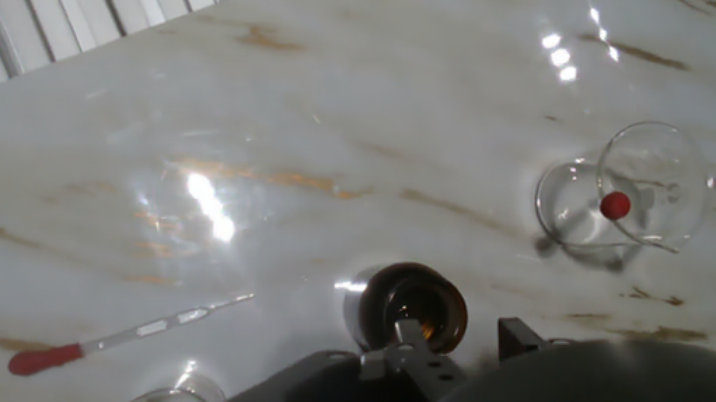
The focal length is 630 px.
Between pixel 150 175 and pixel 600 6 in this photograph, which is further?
pixel 600 6

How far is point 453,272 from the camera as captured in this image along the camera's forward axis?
0.43m

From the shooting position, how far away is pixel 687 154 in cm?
46.5

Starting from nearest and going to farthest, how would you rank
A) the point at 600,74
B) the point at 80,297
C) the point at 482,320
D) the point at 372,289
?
the point at 372,289 < the point at 80,297 < the point at 482,320 < the point at 600,74

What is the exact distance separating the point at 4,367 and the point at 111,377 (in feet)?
0.20

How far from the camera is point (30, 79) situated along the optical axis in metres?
0.40

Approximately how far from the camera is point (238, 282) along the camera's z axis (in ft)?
1.32

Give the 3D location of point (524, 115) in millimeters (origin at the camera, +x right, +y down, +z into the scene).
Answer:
(118, -60, 448)

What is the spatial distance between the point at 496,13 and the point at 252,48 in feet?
0.57

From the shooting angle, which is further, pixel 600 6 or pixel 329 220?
pixel 600 6

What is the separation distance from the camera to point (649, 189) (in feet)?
1.50

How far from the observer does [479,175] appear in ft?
1.44

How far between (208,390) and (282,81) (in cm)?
20.3

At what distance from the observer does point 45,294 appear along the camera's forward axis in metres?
0.38

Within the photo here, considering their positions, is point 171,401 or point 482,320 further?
point 482,320

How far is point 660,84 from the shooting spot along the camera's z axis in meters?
0.47

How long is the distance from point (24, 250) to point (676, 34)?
1.554 feet

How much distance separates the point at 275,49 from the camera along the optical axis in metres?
0.42

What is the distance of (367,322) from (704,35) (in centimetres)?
34.8

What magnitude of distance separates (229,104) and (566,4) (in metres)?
0.26

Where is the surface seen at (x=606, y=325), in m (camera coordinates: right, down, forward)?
(0.171, 0.086, 0.439)

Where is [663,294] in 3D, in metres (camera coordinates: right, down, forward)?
(0.215, 0.066, 0.449)

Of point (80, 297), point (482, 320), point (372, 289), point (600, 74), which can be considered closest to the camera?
point (372, 289)
